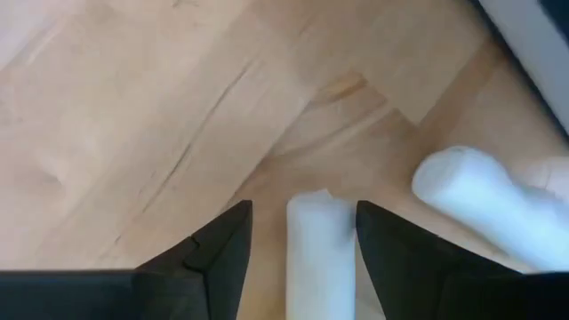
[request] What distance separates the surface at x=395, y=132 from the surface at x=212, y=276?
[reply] 4.1 in.
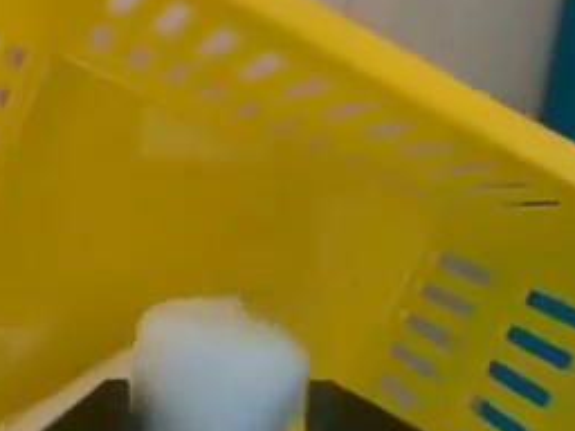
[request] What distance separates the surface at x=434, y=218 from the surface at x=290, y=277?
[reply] 1.3 in.
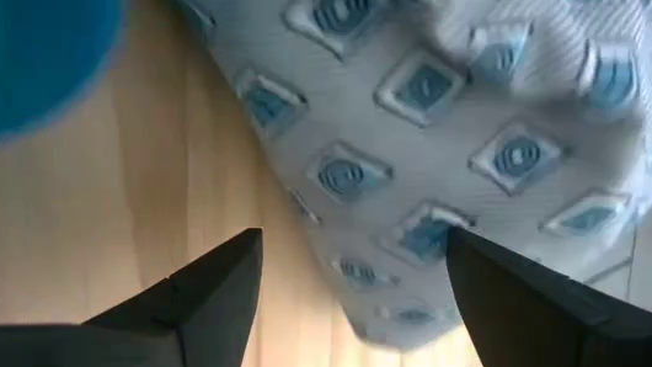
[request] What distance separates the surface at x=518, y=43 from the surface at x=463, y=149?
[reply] 1.1 in.
